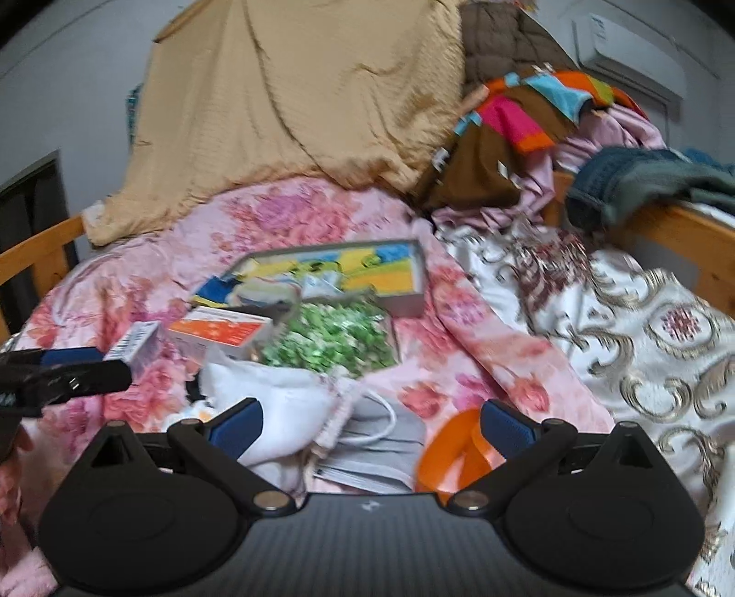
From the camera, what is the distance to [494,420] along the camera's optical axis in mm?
114

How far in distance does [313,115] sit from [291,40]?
36.5 cm

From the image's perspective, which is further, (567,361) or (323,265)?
(323,265)

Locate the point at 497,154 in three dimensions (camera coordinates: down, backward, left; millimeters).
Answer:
(-317, -568, -240)

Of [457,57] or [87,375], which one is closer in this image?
[87,375]

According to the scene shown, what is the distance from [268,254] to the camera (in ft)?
2.224

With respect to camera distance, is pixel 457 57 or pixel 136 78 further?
pixel 136 78

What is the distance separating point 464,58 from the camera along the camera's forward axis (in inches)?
26.75

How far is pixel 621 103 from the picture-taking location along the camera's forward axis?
52.7cm

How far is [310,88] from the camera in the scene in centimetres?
90.7

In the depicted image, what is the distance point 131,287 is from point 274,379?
43.4 centimetres

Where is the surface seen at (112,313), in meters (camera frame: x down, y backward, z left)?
(-0.009, -0.429, 0.415)

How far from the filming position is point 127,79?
2.946 feet

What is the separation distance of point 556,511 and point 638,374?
10.94 inches

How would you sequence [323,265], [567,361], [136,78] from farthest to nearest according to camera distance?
1. [136,78]
2. [323,265]
3. [567,361]

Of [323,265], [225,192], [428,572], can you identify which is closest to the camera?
[428,572]

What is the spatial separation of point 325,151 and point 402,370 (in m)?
0.694

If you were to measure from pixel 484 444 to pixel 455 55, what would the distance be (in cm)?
90.7

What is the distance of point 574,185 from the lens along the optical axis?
40.3 cm

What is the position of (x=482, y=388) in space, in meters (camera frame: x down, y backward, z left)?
(0.068, -0.319, -0.108)

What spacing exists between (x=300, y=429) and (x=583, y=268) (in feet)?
1.152

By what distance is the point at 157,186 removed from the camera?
2.873 ft

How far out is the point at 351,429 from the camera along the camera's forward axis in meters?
0.254
